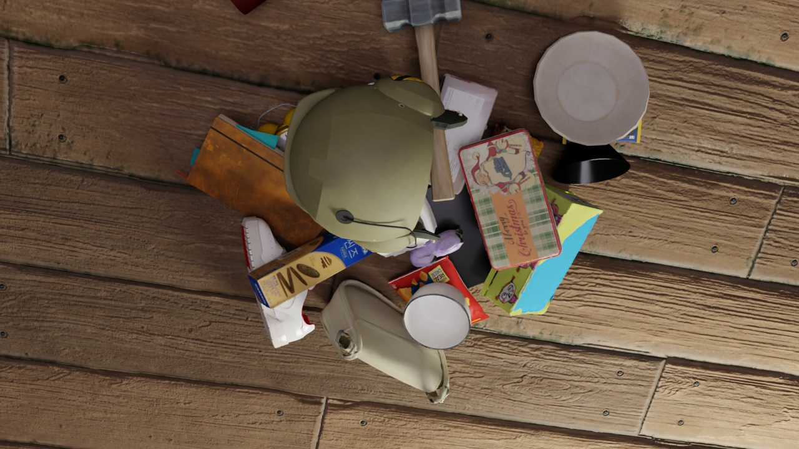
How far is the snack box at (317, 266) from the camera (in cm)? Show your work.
Edge pixels: (254, 293), (353, 241)
Physical span ≈ 18.6 cm
Span in the image = √((353 − 254)² + (293 − 241)²) = 112 px
Focal length ≈ 570 px
Depth = focal length × physical span / span in the image = 570 × 18.6 / 112 = 94.7 cm
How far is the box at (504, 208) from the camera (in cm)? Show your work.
Edge pixels: (492, 136), (529, 263)
Physical span ≈ 20.5 cm
Span in the image = √((529 − 492)² + (263 − 136)²) = 132 px
Depth = focal length × physical span / span in the image = 570 × 20.5 / 132 = 88.5 cm
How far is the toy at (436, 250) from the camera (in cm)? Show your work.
Edge pixels: (410, 261), (461, 235)
Physical span ≈ 9.9 cm
Span in the image = √((461 − 410)² + (261 − 235)²) = 57 px
Depth = focal length × physical span / span in the image = 570 × 9.9 / 57 = 99.0 cm
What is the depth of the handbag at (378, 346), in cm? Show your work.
Edge pixels: (322, 309), (448, 392)
Physical span ≈ 26.4 cm
Span in the image = √((448 − 322)² + (392 − 309)²) = 151 px
Depth = focal length × physical span / span in the image = 570 × 26.4 / 151 = 99.7 cm
